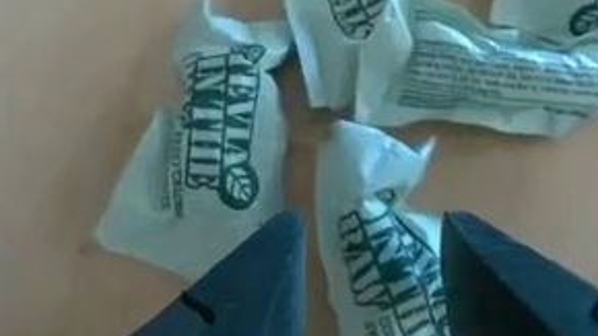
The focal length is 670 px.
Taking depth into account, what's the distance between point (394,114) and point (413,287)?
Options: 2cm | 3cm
3cm

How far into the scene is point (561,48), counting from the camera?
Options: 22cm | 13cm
13cm

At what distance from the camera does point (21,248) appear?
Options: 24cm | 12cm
12cm

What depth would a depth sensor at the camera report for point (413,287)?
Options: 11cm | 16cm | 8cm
11cm

